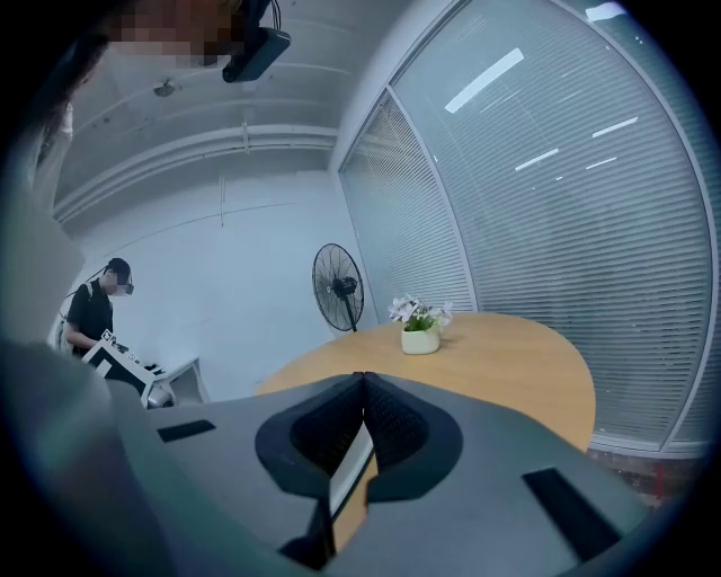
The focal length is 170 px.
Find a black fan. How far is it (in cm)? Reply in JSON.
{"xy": [336, 277], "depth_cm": 150.1}
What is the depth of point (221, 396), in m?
1.26
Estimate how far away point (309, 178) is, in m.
1.86
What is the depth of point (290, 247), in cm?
169.2
